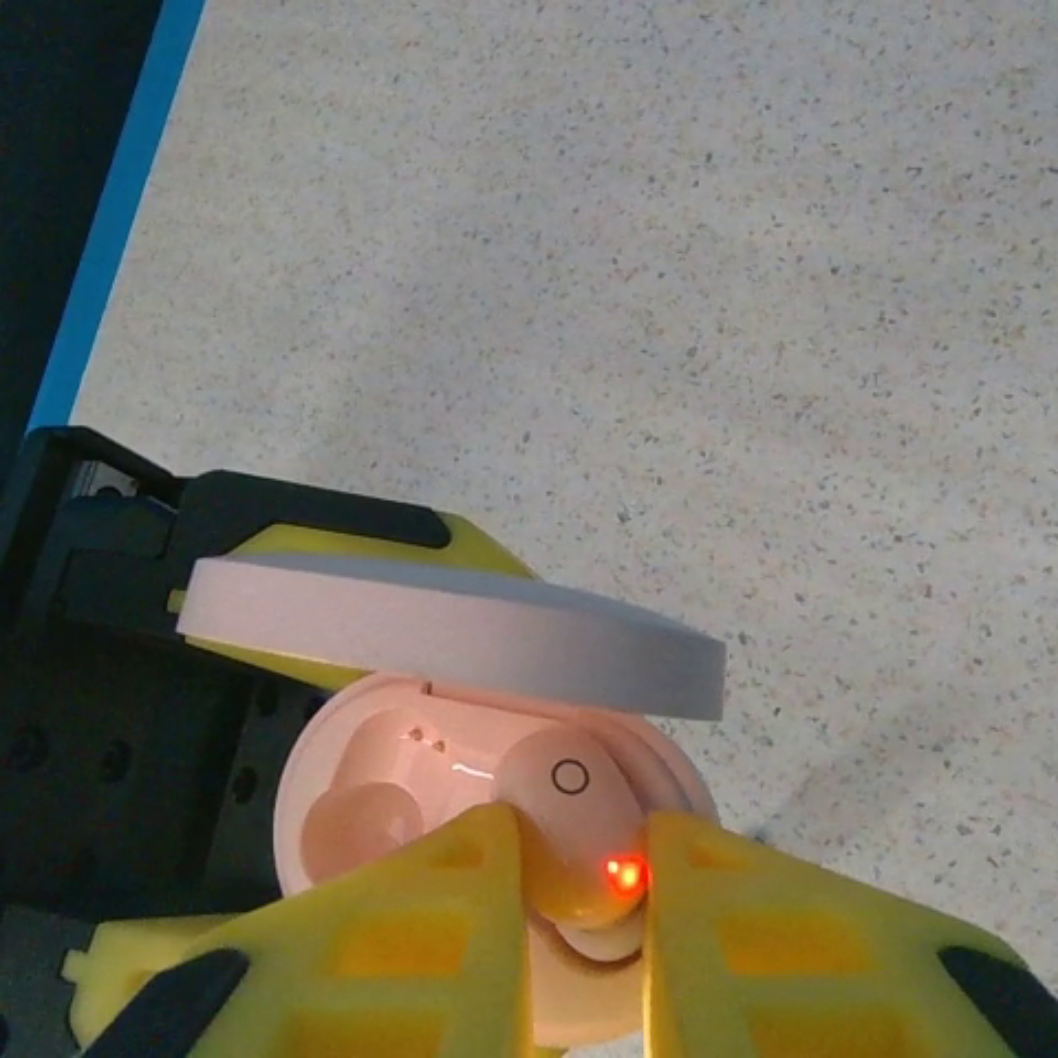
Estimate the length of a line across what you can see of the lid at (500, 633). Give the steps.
Real size: about 5.4 cm
Endpoints: (189, 582), (724, 671)
Apparent size = sqrt((724 - 189)^2 + (671 - 582)^2) = 542 px
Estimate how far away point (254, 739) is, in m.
0.155
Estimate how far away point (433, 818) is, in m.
0.111
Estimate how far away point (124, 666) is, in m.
0.136
